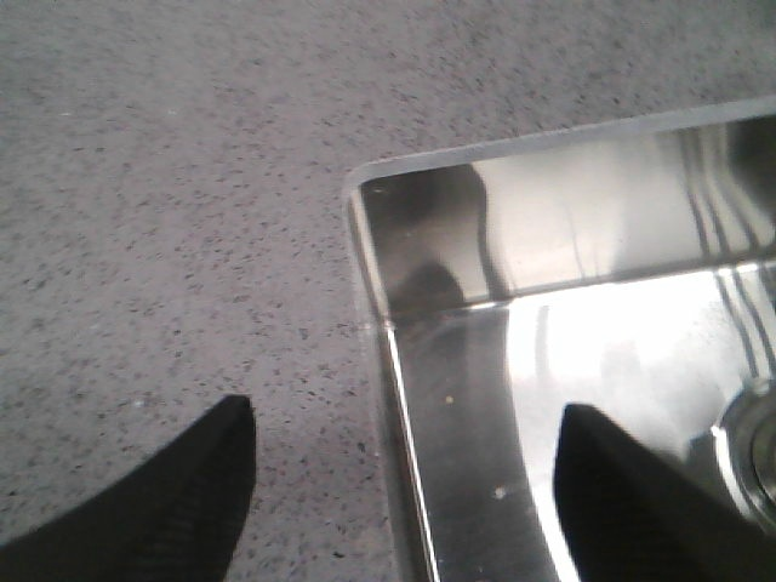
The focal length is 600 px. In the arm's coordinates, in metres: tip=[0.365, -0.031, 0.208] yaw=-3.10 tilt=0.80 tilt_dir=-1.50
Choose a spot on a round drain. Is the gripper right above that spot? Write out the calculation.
Round drain: pixel (745, 431)
Where the gripper would land: (372, 469)
Error right in the picture ≈ 0.273 m
Error up in the picture ≈ 0.045 m
Picture right, in the arm's axes = (cos(yaw), sin(yaw)) = (cos(-3.10), sin(-3.10)) = (-0.999, -0.042)
Picture up, in the arm's axes = (-sin(yaw), cos(yaw)) = (0.042, -0.999)
Move = error right * picture right + error up * picture up = 0.273 * (-0.999, -0.042) + 0.045 * (0.042, -0.999) = (-0.271, -0.056) m
Target = tip + move = (0.365, -0.031) + (-0.271, -0.056) = (0.094, -0.087) m
Length of the move = sqrt((-0.271)^2 + (-0.056)^2) = 0.277 m
Lined up (within 0.02 m)? 0.277 >= 0.02, so no
